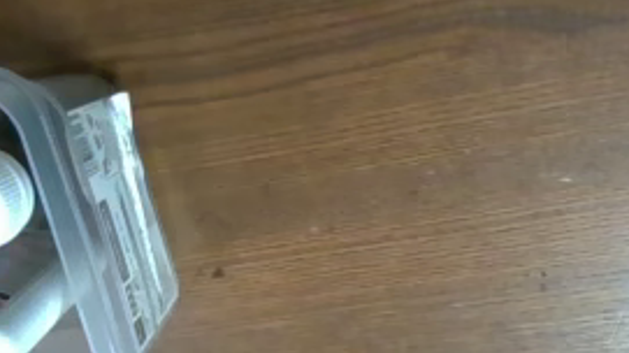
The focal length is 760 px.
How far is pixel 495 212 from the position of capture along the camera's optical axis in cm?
31.8

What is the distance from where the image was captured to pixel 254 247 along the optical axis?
0.333m

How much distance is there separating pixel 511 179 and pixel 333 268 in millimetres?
86

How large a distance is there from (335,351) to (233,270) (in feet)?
0.194

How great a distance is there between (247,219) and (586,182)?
0.145m

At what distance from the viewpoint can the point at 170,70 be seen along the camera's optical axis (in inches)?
12.55

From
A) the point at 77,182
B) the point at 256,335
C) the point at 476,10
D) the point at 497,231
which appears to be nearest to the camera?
the point at 77,182

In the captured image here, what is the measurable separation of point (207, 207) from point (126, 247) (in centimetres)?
5.4

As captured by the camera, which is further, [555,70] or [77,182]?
[555,70]

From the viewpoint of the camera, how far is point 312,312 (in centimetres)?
33.8

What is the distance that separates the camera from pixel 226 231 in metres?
0.333

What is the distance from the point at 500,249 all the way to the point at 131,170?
158mm

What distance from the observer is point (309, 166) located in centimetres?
32.2

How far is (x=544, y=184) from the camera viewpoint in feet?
1.026

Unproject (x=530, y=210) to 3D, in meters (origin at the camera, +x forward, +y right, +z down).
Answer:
(0.316, 0.091, 0.014)

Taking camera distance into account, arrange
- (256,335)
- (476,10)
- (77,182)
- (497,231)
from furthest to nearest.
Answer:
(256,335)
(497,231)
(476,10)
(77,182)

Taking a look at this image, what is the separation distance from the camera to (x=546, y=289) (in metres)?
0.323

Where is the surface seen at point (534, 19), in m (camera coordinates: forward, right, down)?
(0.298, 0.088, -0.062)

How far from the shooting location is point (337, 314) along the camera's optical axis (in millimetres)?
337

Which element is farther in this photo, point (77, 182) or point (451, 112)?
point (451, 112)

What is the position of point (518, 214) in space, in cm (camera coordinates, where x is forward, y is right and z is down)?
(31.7, 8.7, 1.6)

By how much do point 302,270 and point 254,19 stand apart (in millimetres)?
110

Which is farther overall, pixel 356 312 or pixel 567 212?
pixel 356 312
